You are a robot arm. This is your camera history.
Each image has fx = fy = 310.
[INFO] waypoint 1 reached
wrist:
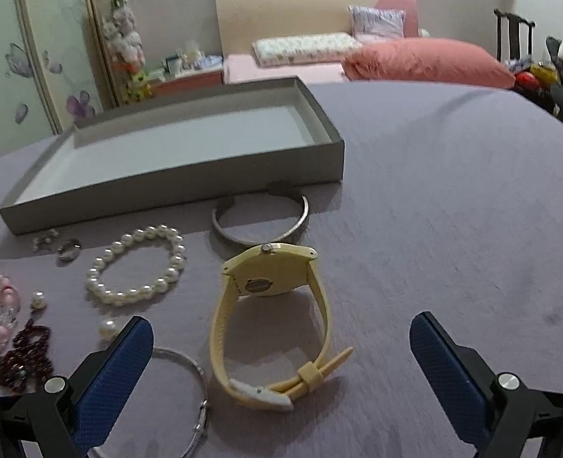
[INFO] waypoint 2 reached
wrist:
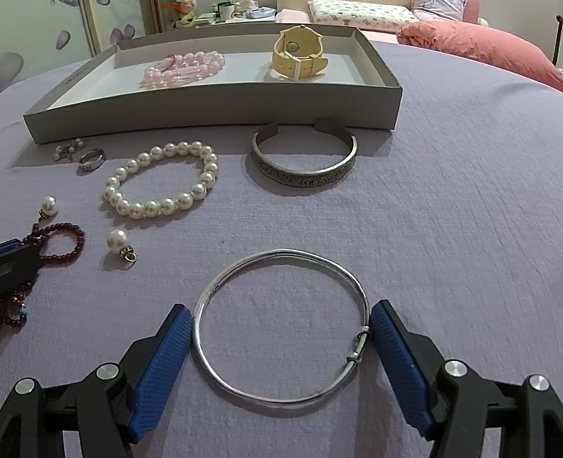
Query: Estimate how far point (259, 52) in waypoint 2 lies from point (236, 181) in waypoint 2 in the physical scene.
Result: 24.4 centimetres
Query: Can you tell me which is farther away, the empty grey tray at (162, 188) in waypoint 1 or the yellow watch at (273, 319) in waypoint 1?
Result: The empty grey tray
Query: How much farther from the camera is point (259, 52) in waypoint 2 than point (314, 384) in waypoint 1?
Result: 22.1 centimetres
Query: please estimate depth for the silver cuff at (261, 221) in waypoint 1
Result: 21.8 centimetres
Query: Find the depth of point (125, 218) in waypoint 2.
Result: 16.3 centimetres
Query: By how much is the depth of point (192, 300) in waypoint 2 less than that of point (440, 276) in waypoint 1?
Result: 3.9 centimetres
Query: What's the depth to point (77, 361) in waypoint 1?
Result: 14.1 centimetres
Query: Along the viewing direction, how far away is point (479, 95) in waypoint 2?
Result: 28.3 centimetres
